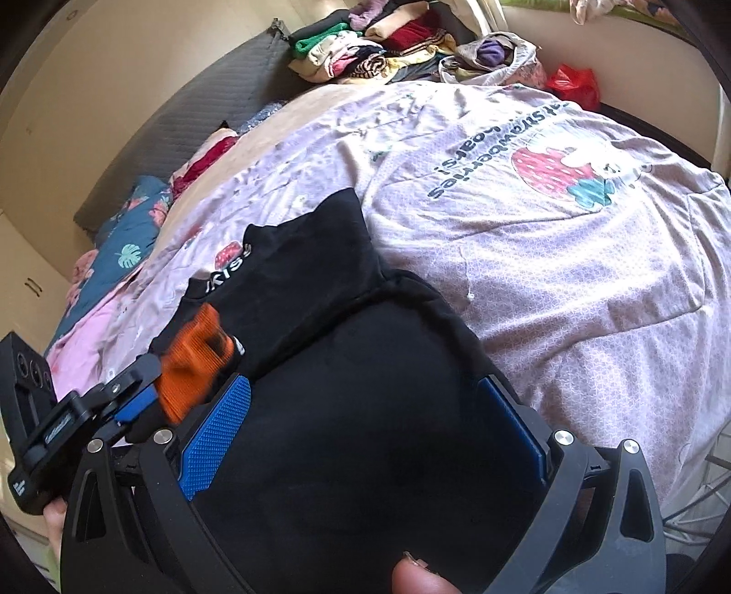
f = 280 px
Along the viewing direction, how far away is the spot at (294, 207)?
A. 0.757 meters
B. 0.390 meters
B
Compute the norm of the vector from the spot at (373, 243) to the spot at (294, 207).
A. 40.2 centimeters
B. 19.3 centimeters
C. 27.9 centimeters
B
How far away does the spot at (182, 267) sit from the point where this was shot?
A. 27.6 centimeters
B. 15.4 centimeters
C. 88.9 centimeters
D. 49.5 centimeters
D
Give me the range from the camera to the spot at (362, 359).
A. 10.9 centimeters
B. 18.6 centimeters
B
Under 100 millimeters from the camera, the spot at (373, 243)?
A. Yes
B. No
B
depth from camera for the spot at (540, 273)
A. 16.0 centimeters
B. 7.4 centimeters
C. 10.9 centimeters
A
